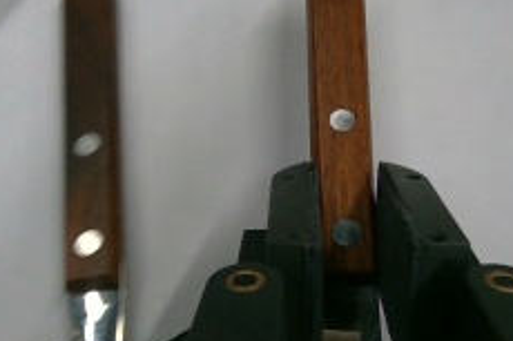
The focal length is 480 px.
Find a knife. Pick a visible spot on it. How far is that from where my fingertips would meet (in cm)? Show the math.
Where the fingertips would meet: at (347, 201), depth ≈ 11.2 cm
Knife: at (337, 94), depth ≈ 9.9 cm
Ahead = object depth − fingertip depth = 9.9 − 11.2 = -1.3 cm
Right of the fingertips ≈ -0.3 cm
Down from the fingertips ≈ -2.3 cm
Distance = √(ahead² + right² + down²) = √((-1.3)² + (-0.3)² + (-2.3)²) = 2.7 cm
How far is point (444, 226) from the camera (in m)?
0.08
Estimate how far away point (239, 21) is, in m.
0.16
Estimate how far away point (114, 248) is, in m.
0.12
